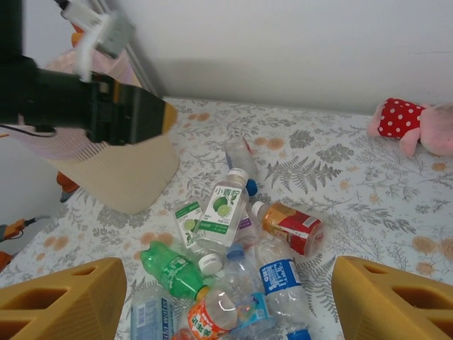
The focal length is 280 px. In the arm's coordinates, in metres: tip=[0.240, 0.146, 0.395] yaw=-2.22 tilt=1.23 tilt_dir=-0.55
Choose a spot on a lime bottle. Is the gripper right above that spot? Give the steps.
Lime bottle: at (225, 208)
Spot straight below the gripper: below the image
Gap right in the image ≈ -0.093 m
Gap up in the image ≈ 0.246 m
Image right, in the arm's axes = (cos(yaw), sin(yaw)) = (cos(-2.22), sin(-2.22)) = (-0.605, -0.797)
Image up, in the arm's axes = (-sin(yaw), cos(yaw)) = (0.797, -0.605)
Move = gap right · image right + gap up · image up = -0.093 · (-0.605, -0.797) + 0.246 · (0.797, -0.605) = (0.252, -0.075) m
Goal = tip + move = (0.240, 0.146) + (0.252, -0.075) = (0.492, 0.071) m
Distance to move = √(0.252² + (-0.075)²) = 0.263 m
Lined up (within 0.02 m)? 0.263 ≥ 0.02, so no
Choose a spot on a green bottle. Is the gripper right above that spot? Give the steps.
Green bottle: at (170, 269)
Spot straight below the gripper: below the image
Gap right in the image ≈ -0.195 m
Gap up in the image ≈ 0.159 m
Image right, in the arm's axes = (cos(yaw), sin(yaw)) = (cos(-2.22), sin(-2.22)) = (-0.605, -0.797)
Image up, in the arm's axes = (-sin(yaw), cos(yaw)) = (0.797, -0.605)
Move = gap right · image right + gap up · image up = -0.195 · (-0.605, -0.797) + 0.159 · (0.797, -0.605) = (0.245, 0.059) m
Goal = tip + move = (0.240, 0.146) + (0.245, 0.059) = (0.485, 0.205) m
Distance to move = √(0.245² + 0.059²) = 0.252 m
Lined up (within 0.02 m)? 0.252 ≥ 0.02, so no
